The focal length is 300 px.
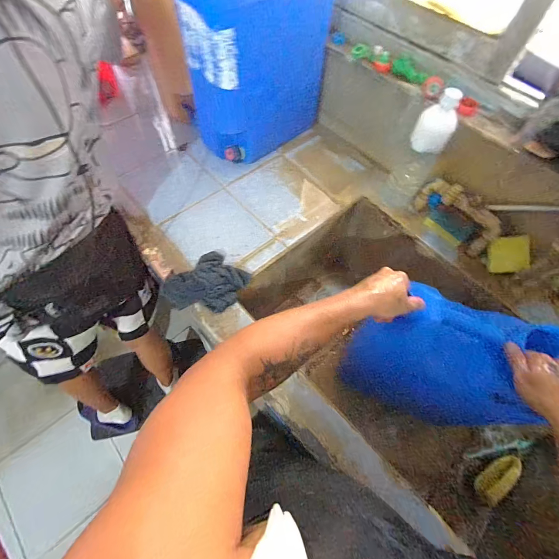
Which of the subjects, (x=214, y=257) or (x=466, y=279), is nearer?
(x=214, y=257)

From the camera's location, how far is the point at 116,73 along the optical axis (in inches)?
44.24

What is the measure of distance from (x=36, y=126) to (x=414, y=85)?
28.73 inches

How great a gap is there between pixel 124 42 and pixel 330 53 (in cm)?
79.2

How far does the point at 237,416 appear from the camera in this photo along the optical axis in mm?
281

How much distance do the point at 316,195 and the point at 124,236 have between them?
48.3 cm

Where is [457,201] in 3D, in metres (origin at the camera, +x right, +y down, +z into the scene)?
(0.407, -0.178, 0.698)

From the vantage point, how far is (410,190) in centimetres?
77.2

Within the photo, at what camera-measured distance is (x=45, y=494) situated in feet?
4.25

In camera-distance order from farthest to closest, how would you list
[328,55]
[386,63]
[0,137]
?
1. [328,55]
2. [386,63]
3. [0,137]

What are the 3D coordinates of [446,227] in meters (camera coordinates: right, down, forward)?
(0.410, -0.128, 0.747)

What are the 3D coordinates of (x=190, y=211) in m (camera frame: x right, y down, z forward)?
(-0.219, -0.167, 0.750)

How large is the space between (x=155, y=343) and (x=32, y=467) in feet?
2.52

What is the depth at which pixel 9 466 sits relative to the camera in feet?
4.36

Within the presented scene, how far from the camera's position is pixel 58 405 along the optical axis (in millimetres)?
1383

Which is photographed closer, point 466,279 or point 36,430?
point 466,279

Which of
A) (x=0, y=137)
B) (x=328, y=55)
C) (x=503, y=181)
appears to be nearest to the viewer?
(x=0, y=137)

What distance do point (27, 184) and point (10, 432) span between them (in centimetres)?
144.9

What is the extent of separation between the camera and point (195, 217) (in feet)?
2.44

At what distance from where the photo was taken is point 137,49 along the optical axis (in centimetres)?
112.5

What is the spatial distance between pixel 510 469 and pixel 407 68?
101.8 cm

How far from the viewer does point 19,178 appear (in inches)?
18.71

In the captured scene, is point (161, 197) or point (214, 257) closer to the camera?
point (214, 257)
